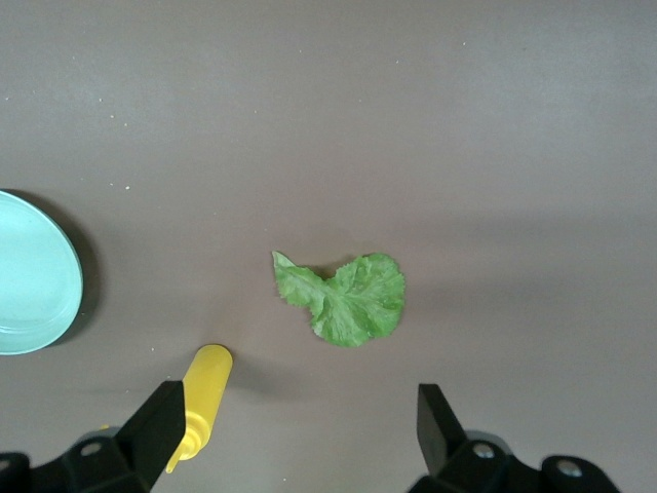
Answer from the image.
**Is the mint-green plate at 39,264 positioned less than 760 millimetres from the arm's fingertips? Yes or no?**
yes

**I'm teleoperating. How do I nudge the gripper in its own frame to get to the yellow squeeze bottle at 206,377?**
123 millimetres left, 113 millimetres down, 261 millimetres forward

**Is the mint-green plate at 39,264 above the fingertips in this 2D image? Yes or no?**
yes

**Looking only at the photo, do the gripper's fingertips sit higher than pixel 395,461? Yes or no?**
yes

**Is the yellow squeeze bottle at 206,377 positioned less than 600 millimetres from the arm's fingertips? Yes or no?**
yes

